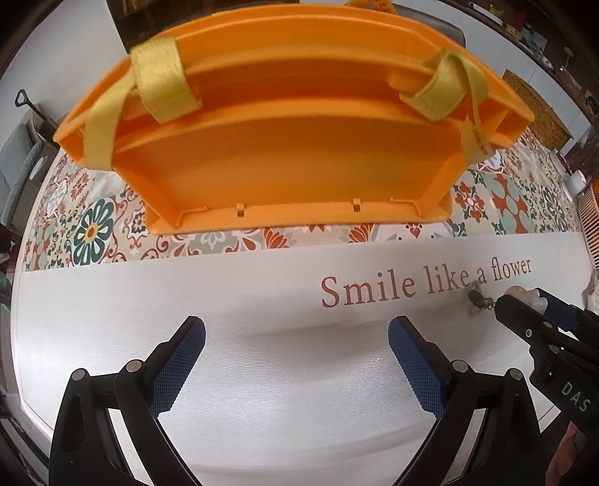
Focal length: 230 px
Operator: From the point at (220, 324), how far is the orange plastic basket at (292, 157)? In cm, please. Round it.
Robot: 13 cm
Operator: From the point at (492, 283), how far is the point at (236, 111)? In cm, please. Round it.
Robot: 26 cm
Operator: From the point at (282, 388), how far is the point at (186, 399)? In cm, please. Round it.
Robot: 8 cm
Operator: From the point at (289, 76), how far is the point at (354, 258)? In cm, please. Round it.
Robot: 15 cm
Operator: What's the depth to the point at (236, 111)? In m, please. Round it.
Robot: 0.09 m
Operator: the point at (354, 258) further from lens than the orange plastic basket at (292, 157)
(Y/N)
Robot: Y
